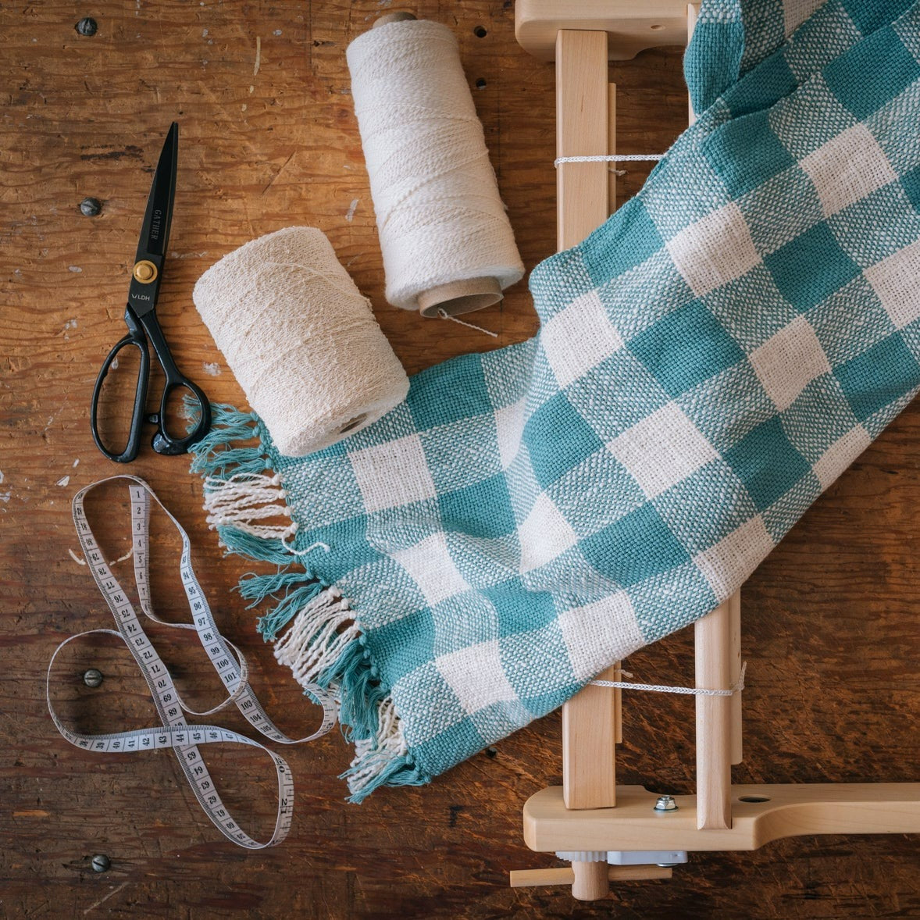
- the black fabric scissors overall length: 23.8 centimeters
- the white string loop at [675, 689] width estimate: 0.4 centimeters
- physical length of the white string loop at [675, 689]: 9.8 centimeters
- the large spool of white thread at [429, 171] len: 20.3 centimeters
- Euclidean distance the cardboard spool core at [460, 296] to the large spool of white thread at [429, 171]: 8.5 centimeters
